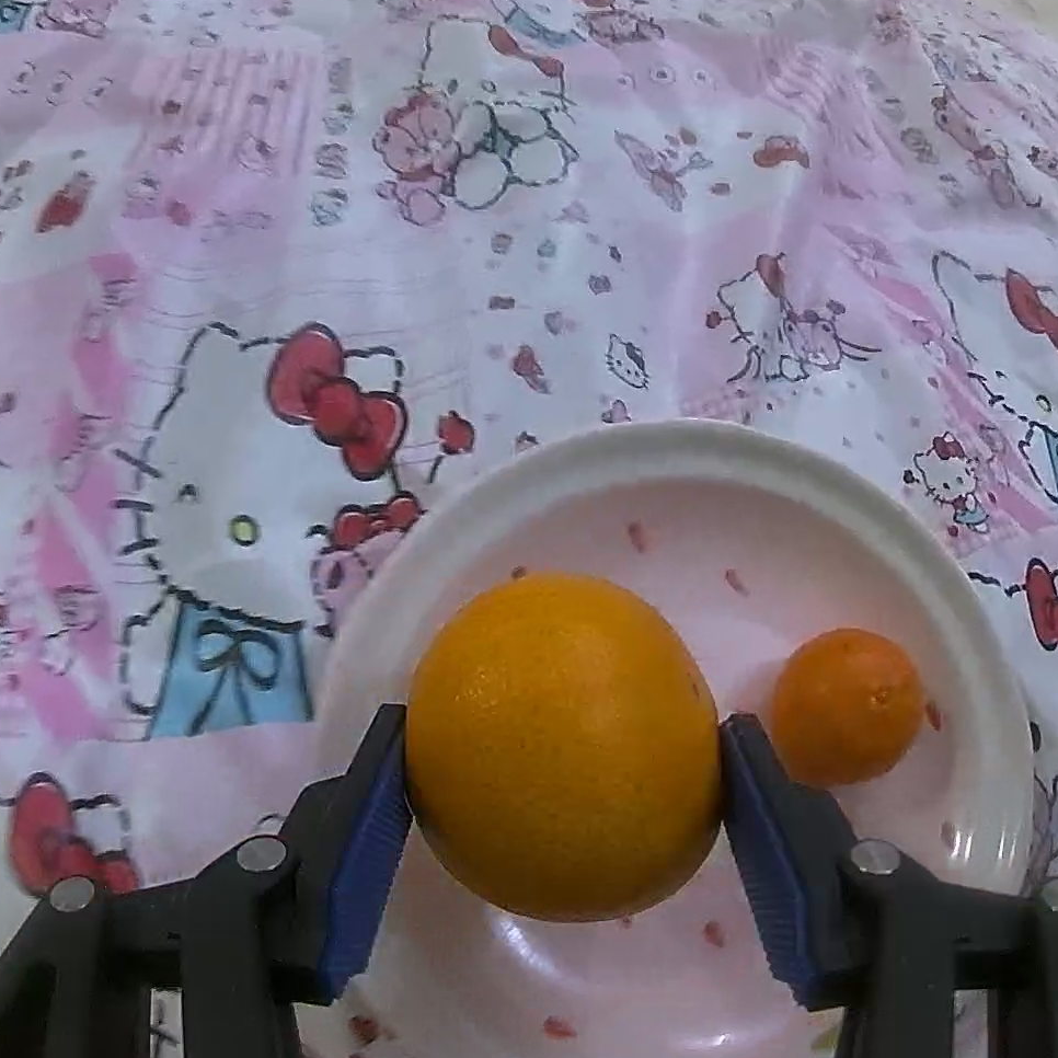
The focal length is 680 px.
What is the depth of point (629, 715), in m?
0.097
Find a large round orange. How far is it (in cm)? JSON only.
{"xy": [559, 729], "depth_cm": 9.4}
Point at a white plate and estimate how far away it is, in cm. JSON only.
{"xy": [650, 1036], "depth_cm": 14.3}
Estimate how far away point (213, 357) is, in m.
0.193
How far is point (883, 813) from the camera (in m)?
0.175
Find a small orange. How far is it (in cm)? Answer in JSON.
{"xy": [844, 720], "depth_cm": 15.8}
